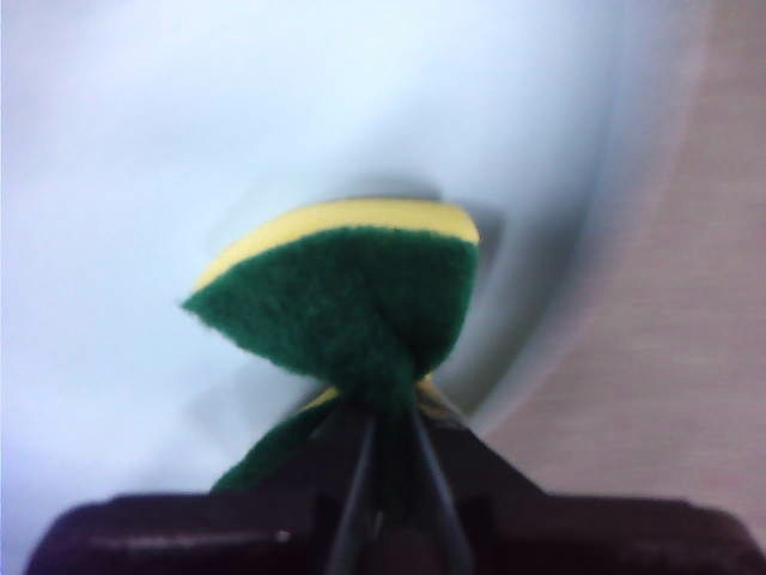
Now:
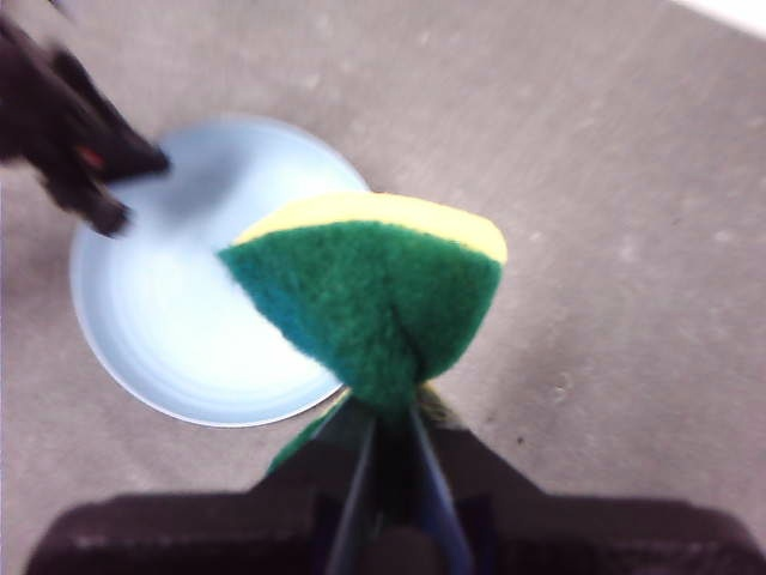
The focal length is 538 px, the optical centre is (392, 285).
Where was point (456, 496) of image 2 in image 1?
on the gripper
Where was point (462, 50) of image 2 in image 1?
out of view
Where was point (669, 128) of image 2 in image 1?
out of view
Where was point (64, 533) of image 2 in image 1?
on the gripper
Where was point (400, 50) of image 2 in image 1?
out of view
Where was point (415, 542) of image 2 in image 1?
on the gripper
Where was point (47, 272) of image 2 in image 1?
out of view
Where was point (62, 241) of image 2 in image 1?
out of view
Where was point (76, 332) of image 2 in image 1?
out of view
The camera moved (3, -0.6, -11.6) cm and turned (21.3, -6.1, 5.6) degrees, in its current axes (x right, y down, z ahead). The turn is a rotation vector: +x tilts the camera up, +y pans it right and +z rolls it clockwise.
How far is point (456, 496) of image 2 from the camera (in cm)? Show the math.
Same point in image 1: it moves with the camera, so can't triangulate
Depth by eye ≈ 7.7 cm
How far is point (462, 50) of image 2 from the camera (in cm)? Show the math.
Same point in image 1: out of view, so can't triangulate
Depth by eye ≈ 54.7 cm
